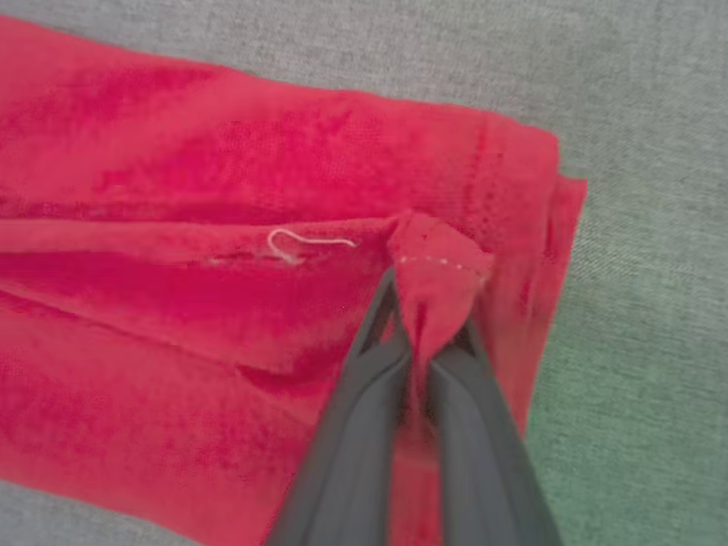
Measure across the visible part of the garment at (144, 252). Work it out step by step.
Real size: about 12.2 cm
Endpoints: (95, 503), (183, 60)
Size in pixels = sqrt((183 - 95)^2 + (503 - 60)^2) = 452 px
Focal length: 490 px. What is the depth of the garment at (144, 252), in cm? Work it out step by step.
Distance = focal length * real size / size in pixels = 490 * 12.2 / 452 = 13.2 cm
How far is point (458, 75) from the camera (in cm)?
14.1
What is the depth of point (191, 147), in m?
0.133
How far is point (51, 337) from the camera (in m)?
0.131
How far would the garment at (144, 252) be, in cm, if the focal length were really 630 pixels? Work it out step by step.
Distance = focal length * real size / size in pixels = 630 * 12.2 / 452 = 17.0 cm
